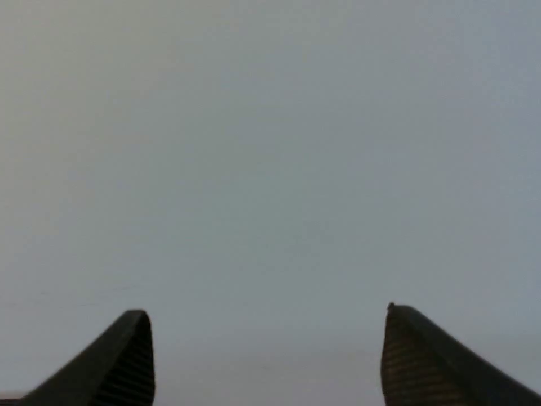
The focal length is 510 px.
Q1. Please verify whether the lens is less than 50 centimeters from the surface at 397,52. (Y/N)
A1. Y

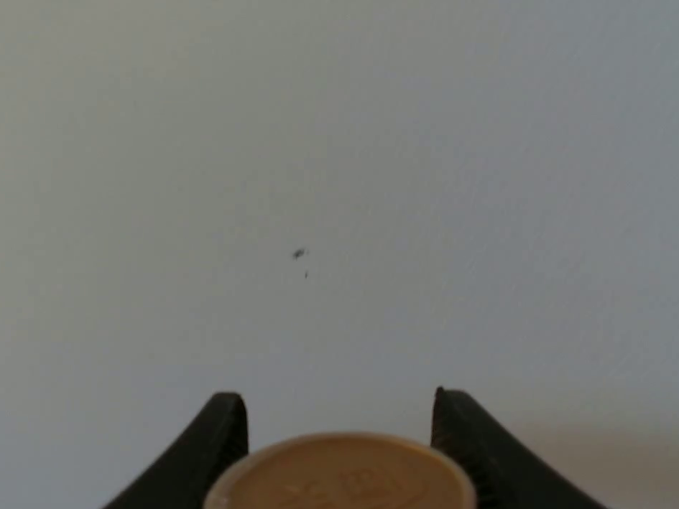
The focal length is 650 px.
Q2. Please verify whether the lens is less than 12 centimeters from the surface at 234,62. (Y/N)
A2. N

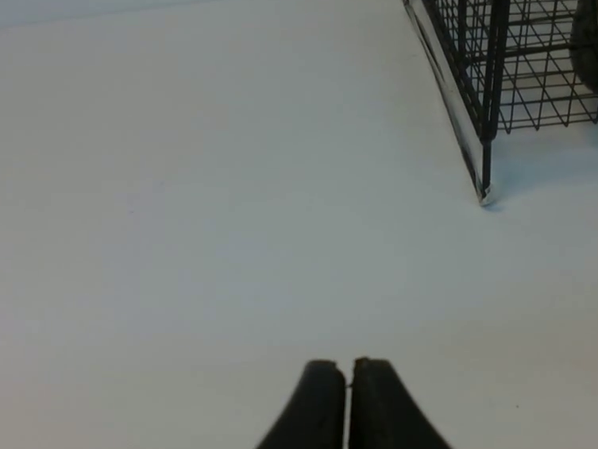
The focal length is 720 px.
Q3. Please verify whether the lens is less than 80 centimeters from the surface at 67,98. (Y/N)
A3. Y

